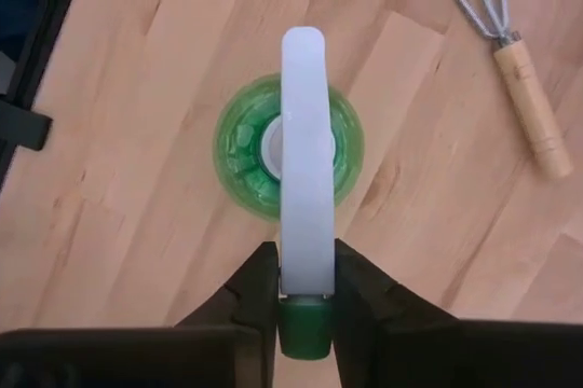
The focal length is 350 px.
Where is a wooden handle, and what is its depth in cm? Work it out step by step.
Location: (531, 102)
Opposite edges: (507, 46), (562, 176)
Size in the image = √((562 - 507)² + (176 - 46)²) = 141 px
Real size ≈ 9.2 cm
Depth = focal length · real size / size in the image = 350 · 9.2 / 141 = 22.8 cm
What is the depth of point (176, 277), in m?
0.259
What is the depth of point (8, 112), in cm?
24.1
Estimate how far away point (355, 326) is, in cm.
7.3
